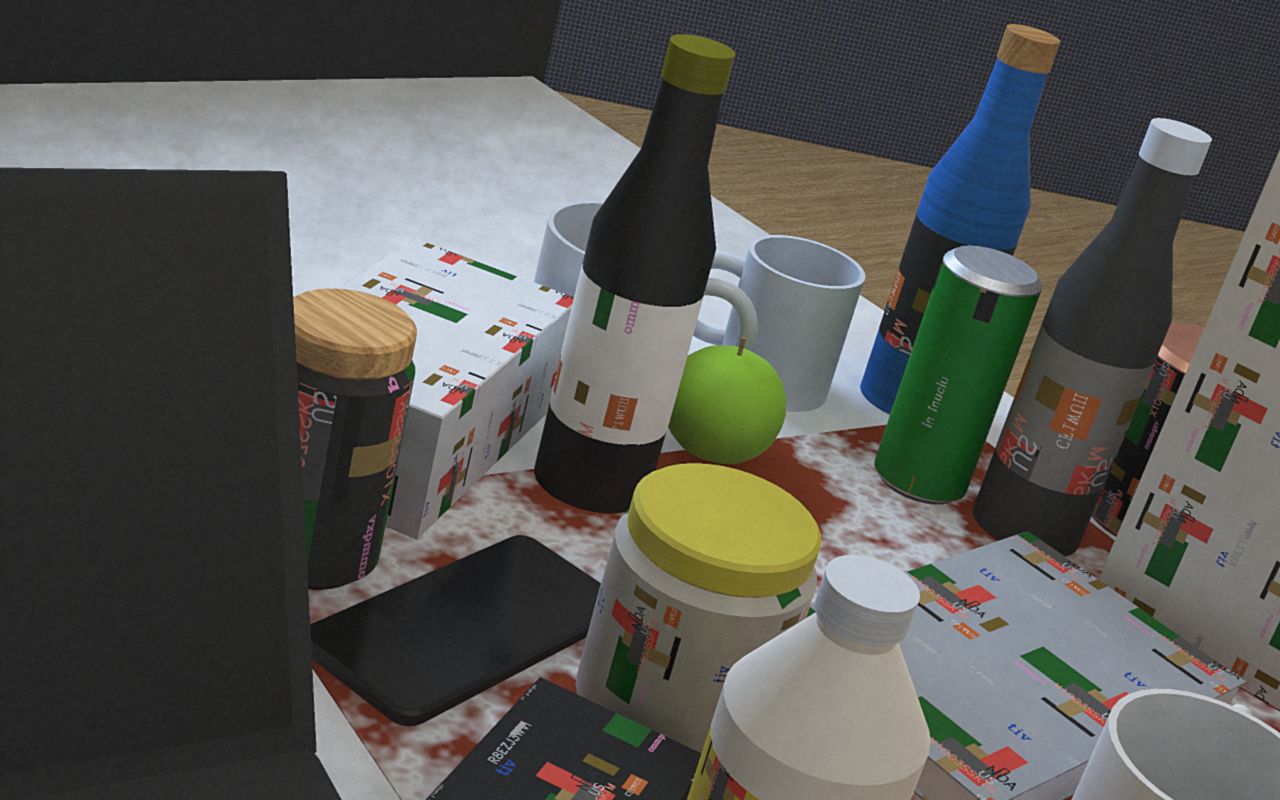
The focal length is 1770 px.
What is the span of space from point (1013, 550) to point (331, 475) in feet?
1.178

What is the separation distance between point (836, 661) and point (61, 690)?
0.267m

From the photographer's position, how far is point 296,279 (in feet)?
3.350

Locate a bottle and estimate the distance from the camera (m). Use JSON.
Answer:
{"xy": [638, 295], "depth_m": 0.815}

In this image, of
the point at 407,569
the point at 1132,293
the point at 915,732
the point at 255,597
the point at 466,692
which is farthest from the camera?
the point at 1132,293

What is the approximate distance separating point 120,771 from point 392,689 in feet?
0.390

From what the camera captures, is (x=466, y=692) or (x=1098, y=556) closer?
(x=466, y=692)

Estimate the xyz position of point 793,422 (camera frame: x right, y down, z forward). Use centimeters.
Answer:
(8.8, 1.3, 100.8)

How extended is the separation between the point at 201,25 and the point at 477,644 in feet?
2.191

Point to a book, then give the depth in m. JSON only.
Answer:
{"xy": [1031, 669], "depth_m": 0.799}

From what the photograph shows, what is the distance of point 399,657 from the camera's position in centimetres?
71.9

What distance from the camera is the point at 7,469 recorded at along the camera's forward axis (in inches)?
23.40

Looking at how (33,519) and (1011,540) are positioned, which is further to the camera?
(1011,540)

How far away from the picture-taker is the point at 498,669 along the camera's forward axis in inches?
28.63

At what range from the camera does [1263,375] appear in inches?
32.31

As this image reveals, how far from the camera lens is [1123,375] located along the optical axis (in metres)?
0.885

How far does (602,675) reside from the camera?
706 mm

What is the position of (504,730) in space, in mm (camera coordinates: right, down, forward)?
(-50, 123, 658)

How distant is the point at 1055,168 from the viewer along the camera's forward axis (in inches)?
137.49
